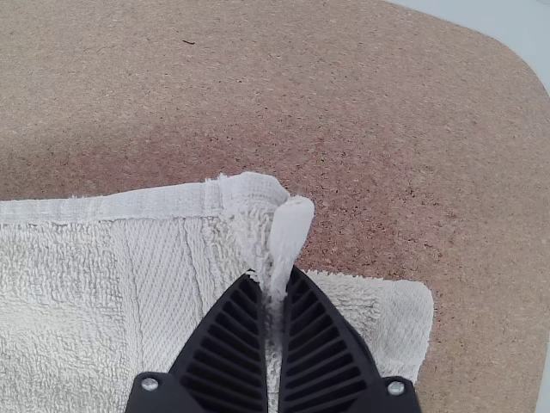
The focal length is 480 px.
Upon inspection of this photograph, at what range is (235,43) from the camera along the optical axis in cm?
19.7

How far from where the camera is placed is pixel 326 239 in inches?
6.93

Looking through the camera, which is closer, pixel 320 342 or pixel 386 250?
pixel 320 342

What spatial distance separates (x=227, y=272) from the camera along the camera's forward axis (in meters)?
0.162

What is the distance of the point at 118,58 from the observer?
0.192m

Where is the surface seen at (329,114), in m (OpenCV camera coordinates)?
(0.020, -0.042, 0.190)

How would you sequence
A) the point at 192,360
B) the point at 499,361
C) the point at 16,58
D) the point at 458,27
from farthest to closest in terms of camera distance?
1. the point at 458,27
2. the point at 16,58
3. the point at 499,361
4. the point at 192,360

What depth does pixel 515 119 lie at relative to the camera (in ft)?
0.648

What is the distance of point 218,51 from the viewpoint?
195mm

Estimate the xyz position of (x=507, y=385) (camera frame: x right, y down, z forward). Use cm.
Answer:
(9.5, 7.1, 16.4)

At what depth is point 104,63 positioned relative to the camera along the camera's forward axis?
0.625 feet

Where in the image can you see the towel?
[70, 268]

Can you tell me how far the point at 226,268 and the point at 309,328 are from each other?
0.050 metres

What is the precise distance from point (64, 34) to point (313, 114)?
0.428 ft

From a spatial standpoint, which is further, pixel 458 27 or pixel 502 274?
pixel 458 27

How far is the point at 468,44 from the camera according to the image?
20.8 centimetres

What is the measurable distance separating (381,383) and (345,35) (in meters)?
0.161

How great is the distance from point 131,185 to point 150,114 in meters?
0.032
